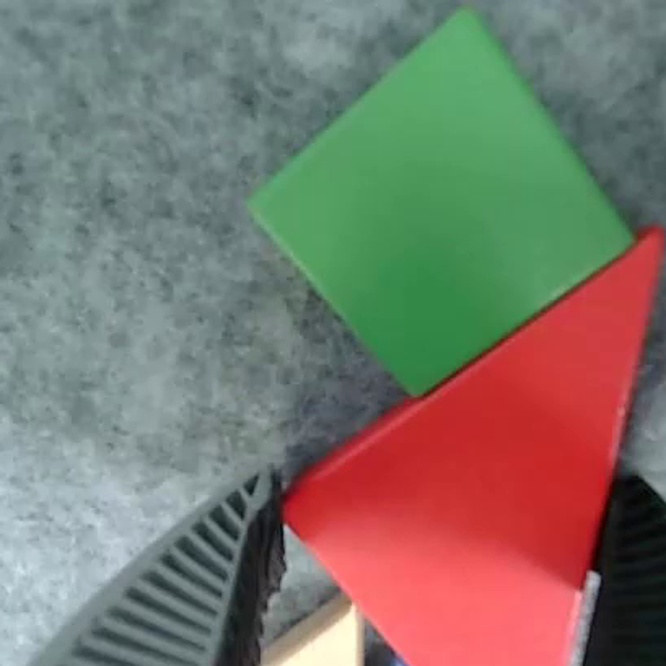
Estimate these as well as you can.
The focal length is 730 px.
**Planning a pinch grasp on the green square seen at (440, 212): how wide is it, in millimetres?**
39

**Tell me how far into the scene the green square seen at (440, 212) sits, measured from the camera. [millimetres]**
102

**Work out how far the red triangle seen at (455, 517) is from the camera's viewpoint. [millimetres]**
120

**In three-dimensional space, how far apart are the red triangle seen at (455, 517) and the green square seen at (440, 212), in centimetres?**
4.9

